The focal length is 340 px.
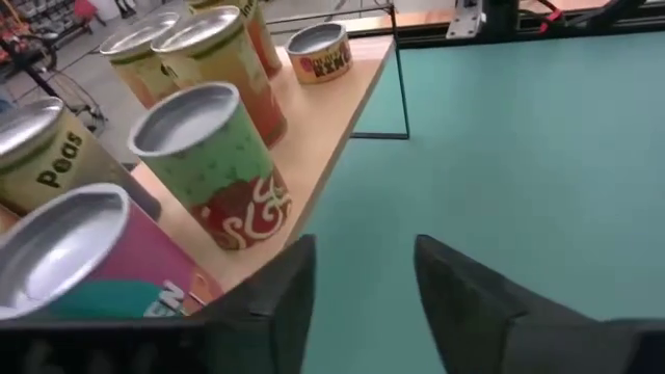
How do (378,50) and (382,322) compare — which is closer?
(382,322)

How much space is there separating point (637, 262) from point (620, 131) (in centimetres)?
17.6

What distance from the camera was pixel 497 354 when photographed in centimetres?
6.2

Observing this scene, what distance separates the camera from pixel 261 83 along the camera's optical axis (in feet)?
0.834

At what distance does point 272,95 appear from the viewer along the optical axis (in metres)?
0.273

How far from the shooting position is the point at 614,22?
497mm

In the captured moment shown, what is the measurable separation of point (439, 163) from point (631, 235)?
199 mm

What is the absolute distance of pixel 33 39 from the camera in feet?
9.127

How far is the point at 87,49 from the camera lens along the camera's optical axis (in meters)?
4.168

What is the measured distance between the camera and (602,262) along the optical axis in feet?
0.965

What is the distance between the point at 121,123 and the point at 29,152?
3.042 meters

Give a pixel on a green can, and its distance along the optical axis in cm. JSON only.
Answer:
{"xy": [222, 166], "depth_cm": 17.5}

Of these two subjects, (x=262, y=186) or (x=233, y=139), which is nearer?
(x=233, y=139)

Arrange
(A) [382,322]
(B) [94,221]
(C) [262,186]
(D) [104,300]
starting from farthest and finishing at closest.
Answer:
(A) [382,322]
(C) [262,186]
(B) [94,221]
(D) [104,300]

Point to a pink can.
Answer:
(83, 260)

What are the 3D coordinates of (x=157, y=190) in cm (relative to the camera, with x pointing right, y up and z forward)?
(-15.2, 0.0, 28.6)

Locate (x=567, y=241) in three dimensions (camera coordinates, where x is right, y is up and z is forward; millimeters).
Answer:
(219, -48, 315)

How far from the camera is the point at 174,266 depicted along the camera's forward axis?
0.515 ft
